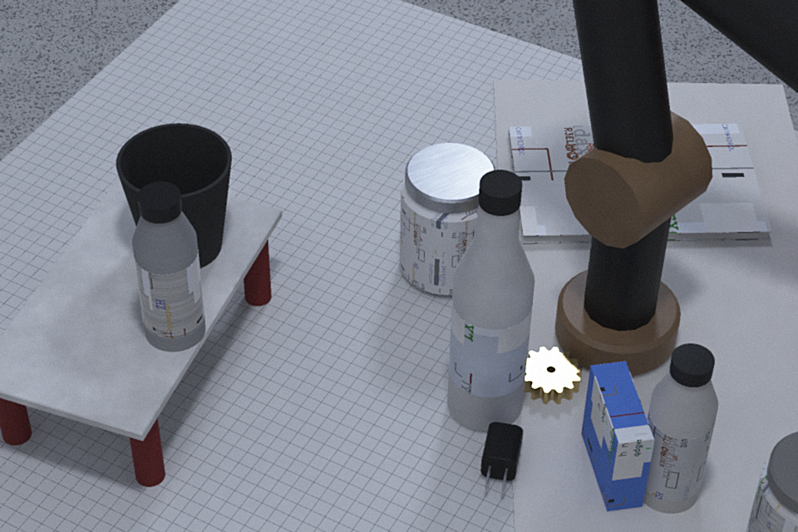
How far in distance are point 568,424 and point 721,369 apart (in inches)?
5.57

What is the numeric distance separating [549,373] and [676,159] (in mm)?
209

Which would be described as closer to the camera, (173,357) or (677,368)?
(677,368)

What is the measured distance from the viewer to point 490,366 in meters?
1.241

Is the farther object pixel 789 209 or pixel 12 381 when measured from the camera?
pixel 789 209

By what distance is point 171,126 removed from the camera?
1.291 metres

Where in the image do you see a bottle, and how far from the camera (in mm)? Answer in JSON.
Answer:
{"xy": [681, 430], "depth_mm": 1172}

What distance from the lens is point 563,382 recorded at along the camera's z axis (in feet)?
4.303

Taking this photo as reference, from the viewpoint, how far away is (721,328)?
1.376 metres

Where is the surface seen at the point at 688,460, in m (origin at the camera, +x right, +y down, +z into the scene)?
(0.209, 0.140, 1.195)

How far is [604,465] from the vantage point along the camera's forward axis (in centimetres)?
122.9

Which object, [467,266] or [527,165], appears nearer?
[467,266]

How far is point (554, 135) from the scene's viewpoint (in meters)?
1.537

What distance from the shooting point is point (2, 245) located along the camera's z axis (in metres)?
1.441

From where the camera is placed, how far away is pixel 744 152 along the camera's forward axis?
152.3 centimetres

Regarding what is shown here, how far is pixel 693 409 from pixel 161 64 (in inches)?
27.82

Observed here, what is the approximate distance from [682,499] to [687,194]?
0.743 feet

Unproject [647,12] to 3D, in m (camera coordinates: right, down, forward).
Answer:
(0.173, -0.177, 1.156)
